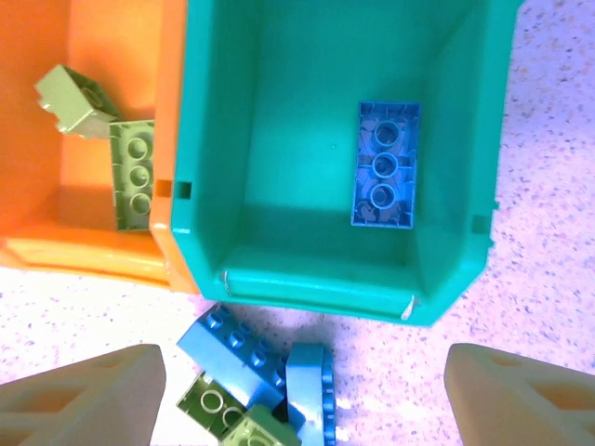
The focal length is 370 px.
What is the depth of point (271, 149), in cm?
21.6
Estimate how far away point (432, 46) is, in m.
0.197
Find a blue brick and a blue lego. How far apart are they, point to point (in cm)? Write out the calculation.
Blue brick: at (310, 383), depth: about 19.2 cm
Blue lego: at (389, 124), depth: about 18.6 cm
Difference in the image plane: about 14.1 cm
Depth difference = 19.2 - 18.6 = 0.6 cm
Distance = sqrt(difference in the image plane^2 + depth difference^2) = sqrt(14.1^2 + 0.6^2) = 14.1 cm
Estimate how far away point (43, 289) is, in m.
0.241
